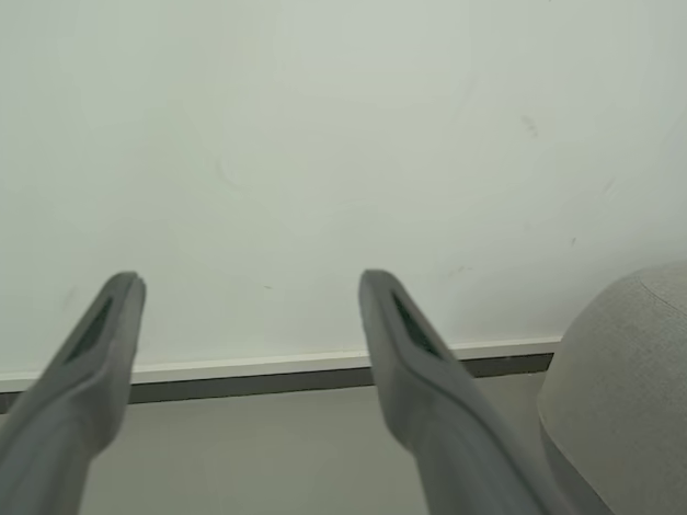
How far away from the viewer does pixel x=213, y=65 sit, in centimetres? 60.7 cm
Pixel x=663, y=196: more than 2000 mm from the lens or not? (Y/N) N
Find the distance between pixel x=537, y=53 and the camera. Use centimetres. 73.9 cm
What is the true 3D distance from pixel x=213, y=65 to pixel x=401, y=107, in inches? 9.8 in
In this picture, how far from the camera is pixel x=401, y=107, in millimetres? 711 mm
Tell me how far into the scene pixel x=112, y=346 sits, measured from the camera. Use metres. 0.080 m
